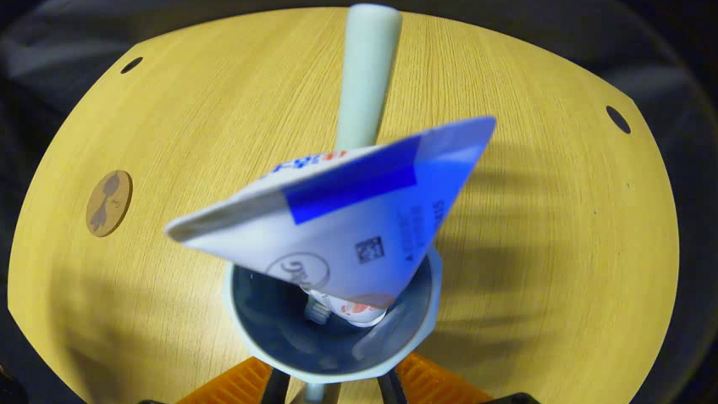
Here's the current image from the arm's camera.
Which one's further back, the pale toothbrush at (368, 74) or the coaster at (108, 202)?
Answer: It's the coaster.
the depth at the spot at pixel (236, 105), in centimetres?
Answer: The spot at pixel (236, 105) sits about 24.8 centimetres away.
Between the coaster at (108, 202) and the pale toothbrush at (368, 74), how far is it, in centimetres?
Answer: Roughly 31.0 centimetres.
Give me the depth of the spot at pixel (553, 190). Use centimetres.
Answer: 20.5 centimetres, roughly.
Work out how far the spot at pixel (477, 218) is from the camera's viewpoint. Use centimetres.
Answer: Roughly 19.5 centimetres.
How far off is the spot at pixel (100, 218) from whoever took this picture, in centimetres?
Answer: The spot at pixel (100, 218) sits about 19.5 centimetres away.
